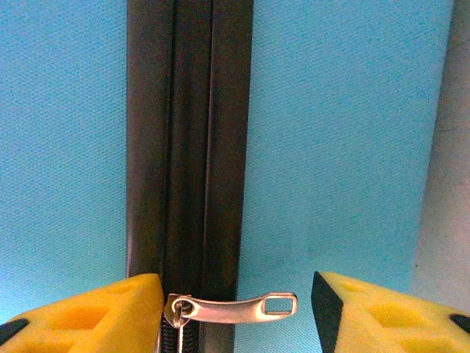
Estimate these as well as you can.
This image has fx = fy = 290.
(1) To center the zip seen at x=181, y=309 on the gripper's axis, what sideways and vertical motion is required?
Solution: left: 0.7 in, down: 0.2 in
(2) Along the viewing direction, how far away is the zip seen at x=181, y=309?
Solution: 3.6 in
